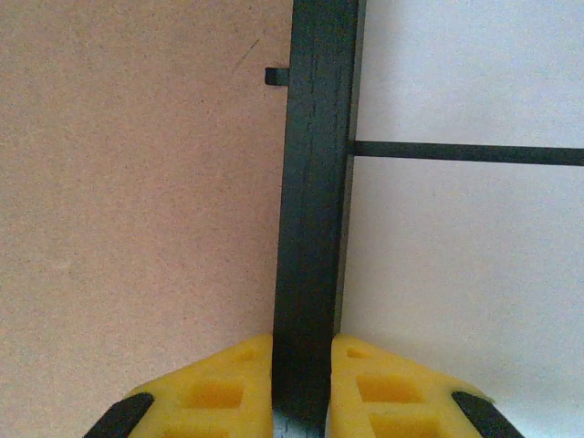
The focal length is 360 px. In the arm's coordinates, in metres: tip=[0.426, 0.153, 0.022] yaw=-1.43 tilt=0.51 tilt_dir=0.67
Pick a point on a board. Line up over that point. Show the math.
Board: at (137, 201)
Spot straight below the gripper: (299, 355)
Offset right in the image ≈ -0.053 m
Offset up in the image ≈ 0.042 m
Image right, in the arm's axes = (cos(yaw), sin(yaw)) = (cos(-1.43), sin(-1.43)) = (0.140, -0.990)
Image up, in the arm's axes = (-sin(yaw), cos(yaw)) = (0.990, 0.140)
Move = offset right · image right + offset up · image up = -0.053 · (0.140, -0.990) + 0.042 · (0.990, 0.140) = (0.034, 0.058) m
Target = tip + move = (0.426, 0.153) + (0.034, 0.058) = (0.460, 0.211) m
Length of the move = √(0.034² + 0.058²) = 0.067 m
Lined up before the move (within 0.02 m)? 0.067 ≥ 0.02, so no
